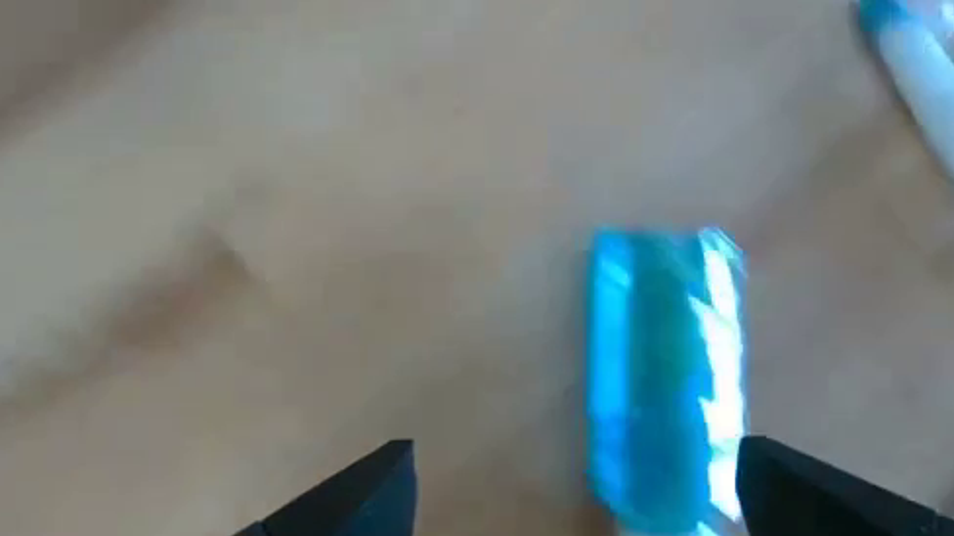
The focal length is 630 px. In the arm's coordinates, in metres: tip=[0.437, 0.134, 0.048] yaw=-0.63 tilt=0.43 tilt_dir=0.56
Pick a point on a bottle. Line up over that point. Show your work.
Bottle: at (663, 413)
Going straight down, the gripper lands at: (545, 436)
Gap right in the image ≈ 0.020 m
Gap up in the image ≈ 0.006 m
Image right, in the arm's axes = (cos(yaw), sin(yaw)) = (cos(-0.63), sin(-0.63)) = (0.808, -0.589)
Image up, in the arm's axes = (-sin(yaw), cos(yaw)) = (0.589, 0.808)
Move = gap right * image right + gap up * image up = 0.020 * (0.808, -0.589) + 0.006 * (0.589, 0.808) = (0.020, -0.007) m
New position = tip + move = (0.437, 0.134) + (0.020, -0.007) = (0.457, 0.127) m
Distance to move = sqrt(0.020^2 + (-0.007)^2) = 0.021 m
Already lined up (within 0.02 m)? 0.021 >= 0.02, so no
